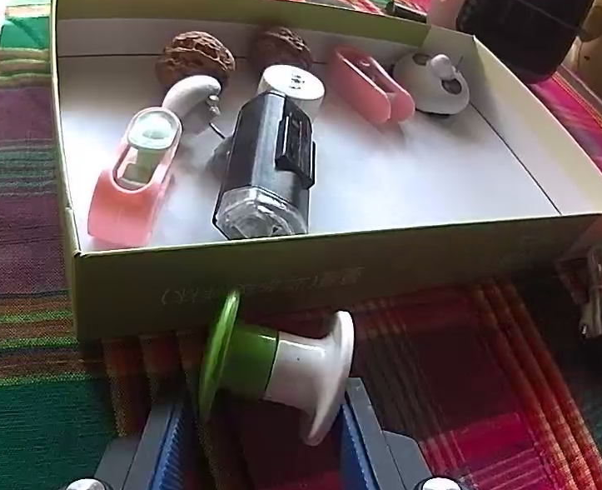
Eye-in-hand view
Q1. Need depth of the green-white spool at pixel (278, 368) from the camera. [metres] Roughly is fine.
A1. 0.11

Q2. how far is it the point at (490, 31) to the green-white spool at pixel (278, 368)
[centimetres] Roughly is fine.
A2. 31

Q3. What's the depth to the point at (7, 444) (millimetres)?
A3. 102

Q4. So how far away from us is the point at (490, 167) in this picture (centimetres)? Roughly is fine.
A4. 25

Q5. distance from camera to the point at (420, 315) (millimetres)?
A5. 173

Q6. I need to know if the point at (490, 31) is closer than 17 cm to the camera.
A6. no

